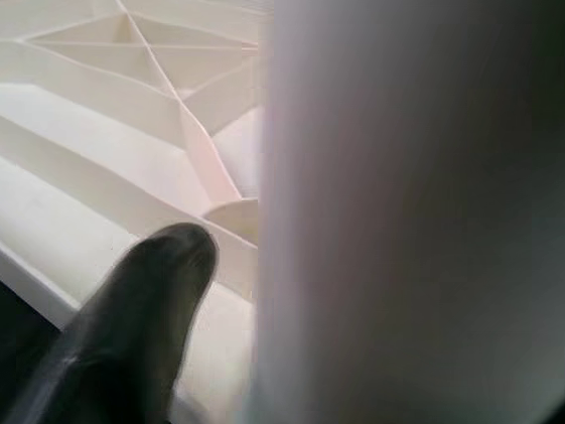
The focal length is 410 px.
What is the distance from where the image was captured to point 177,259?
0.08 metres

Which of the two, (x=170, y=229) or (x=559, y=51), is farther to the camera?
(x=170, y=229)

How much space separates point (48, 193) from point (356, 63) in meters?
0.15

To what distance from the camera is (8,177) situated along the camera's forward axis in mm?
172

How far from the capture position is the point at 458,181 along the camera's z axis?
0.193ft

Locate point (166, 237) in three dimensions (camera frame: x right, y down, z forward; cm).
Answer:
(-2.4, 0.5, 8.4)

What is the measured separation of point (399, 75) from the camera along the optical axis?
0.196ft

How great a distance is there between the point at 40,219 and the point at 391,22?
146 mm

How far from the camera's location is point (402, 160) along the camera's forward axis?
0.06 meters

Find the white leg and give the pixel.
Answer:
(424, 202)

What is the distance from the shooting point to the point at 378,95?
6.2 cm

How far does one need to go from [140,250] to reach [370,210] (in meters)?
0.04

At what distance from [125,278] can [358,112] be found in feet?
0.15

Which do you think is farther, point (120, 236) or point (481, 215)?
point (120, 236)

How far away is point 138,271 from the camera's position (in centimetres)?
7.0

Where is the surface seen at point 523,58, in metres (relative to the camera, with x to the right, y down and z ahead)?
(0.031, -0.020, 0.052)

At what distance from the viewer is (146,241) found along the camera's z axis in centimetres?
8.2

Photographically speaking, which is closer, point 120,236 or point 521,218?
point 521,218
